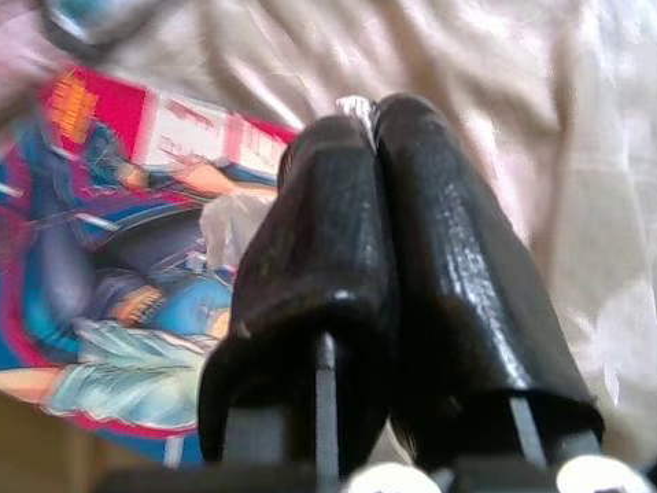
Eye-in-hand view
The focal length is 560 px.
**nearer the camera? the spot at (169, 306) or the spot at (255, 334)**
the spot at (255, 334)

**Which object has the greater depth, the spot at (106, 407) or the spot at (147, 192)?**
the spot at (147, 192)

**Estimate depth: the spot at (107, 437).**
8.3 in

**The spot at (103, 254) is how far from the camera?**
9.6 in

